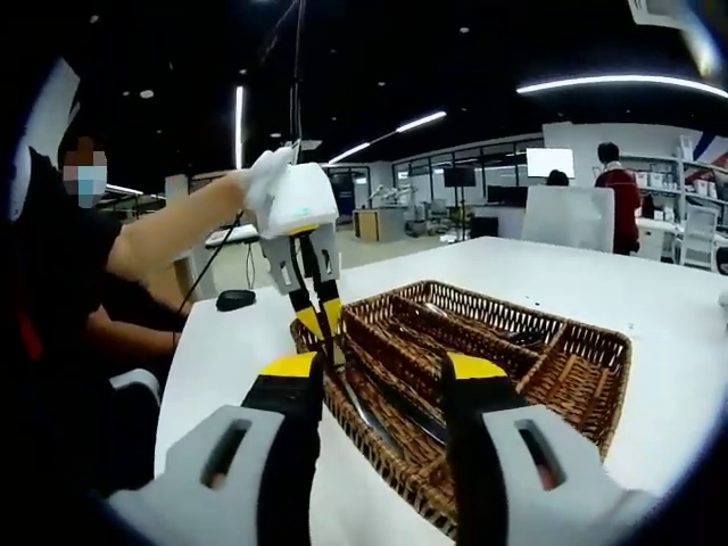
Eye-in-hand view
[request] Compute the norm of the vector from point (509,140) to point (509,215). (in metres)
[reply] They're about 1.93 meters apart.
[request] What distance is point (425,223) from the camera at? (in metres)
[reply] The depth is 5.22 meters.
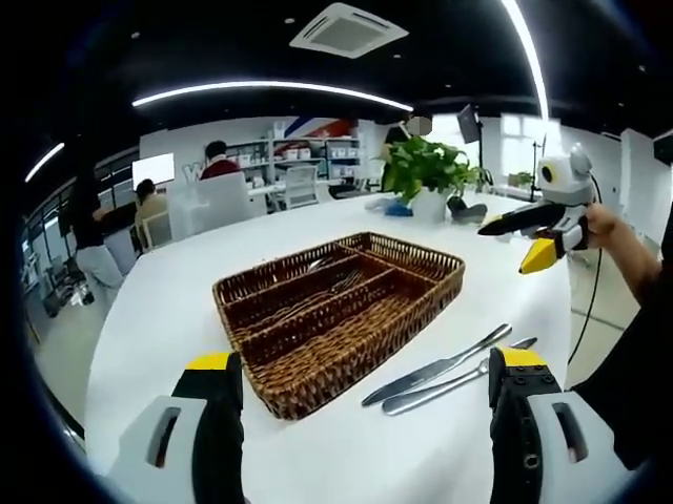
[request] Compute the norm of the vector from point (197,288) to point (208,133). (in metres)
[reply] They're about 4.63 meters apart.
[request] What distance is point (262,316) from the camera at? (in metres)
[reply] The depth is 0.29 meters.
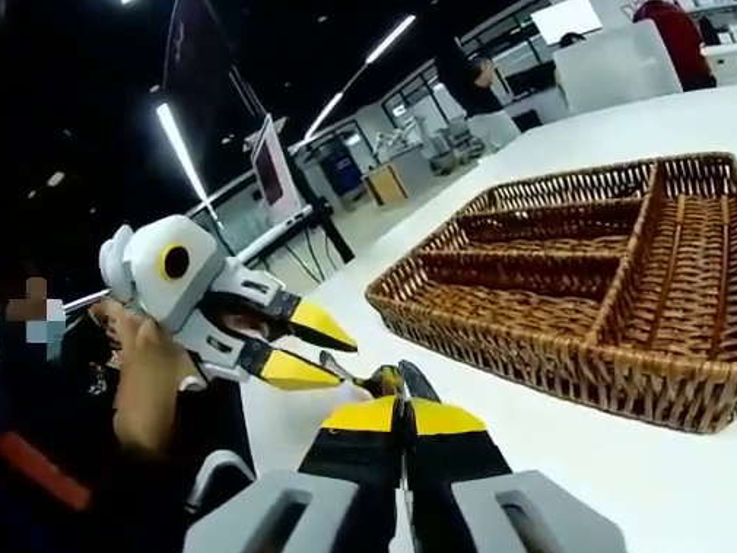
[request] Compute the norm of the vector from point (326,99) to point (545,270). (in metres)
[reply] They're about 5.48 meters apart.
[request] What distance is point (623,210) from the camera at? (in metres)
[reply] The depth is 0.19 meters.
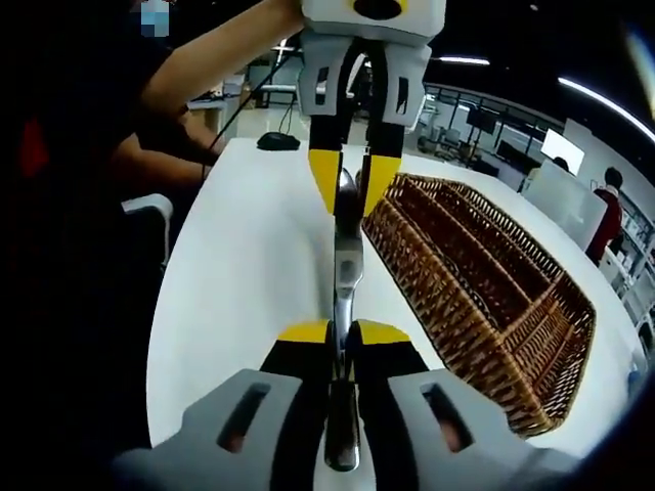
[request] Compute the norm of the vector from point (278,109) to point (380,105). (in metres)
[reply] They're about 4.74 meters apart.
[request] What distance is point (415,351) from the camera at? (in metres)
[reply] The depth is 0.07 meters.
